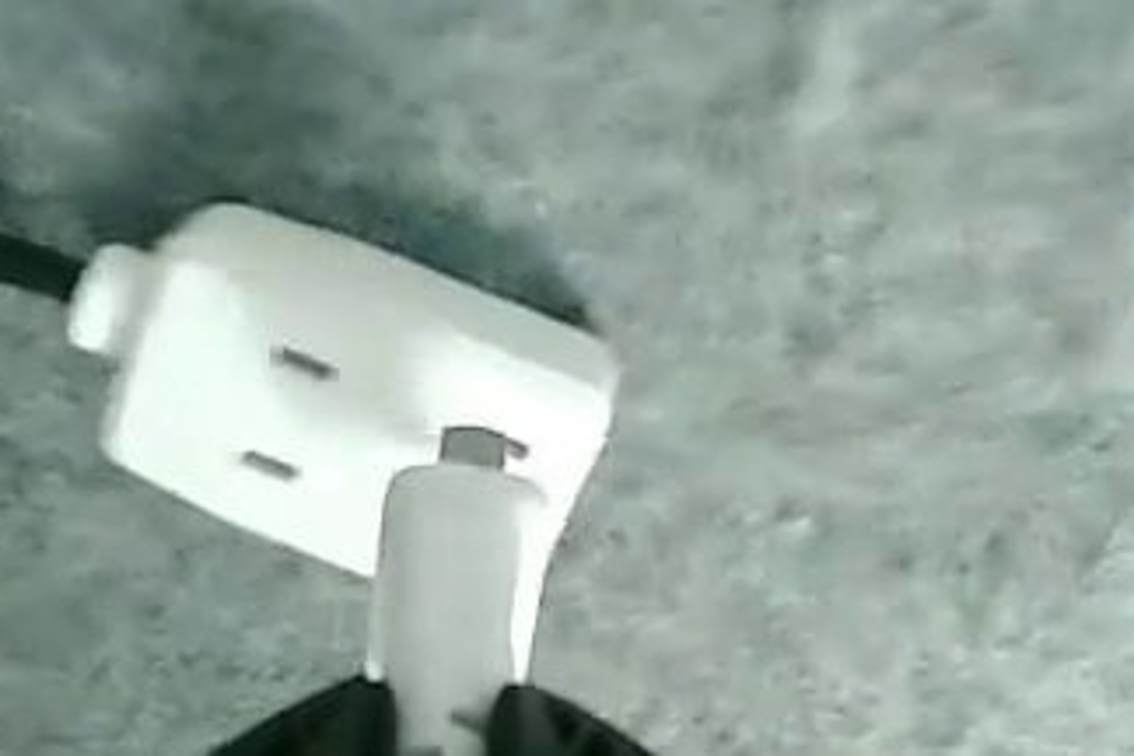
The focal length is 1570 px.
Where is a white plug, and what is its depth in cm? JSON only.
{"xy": [302, 365], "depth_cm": 16.3}
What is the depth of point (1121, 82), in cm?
16.6
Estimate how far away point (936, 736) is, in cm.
19.5
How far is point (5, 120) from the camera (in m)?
0.17
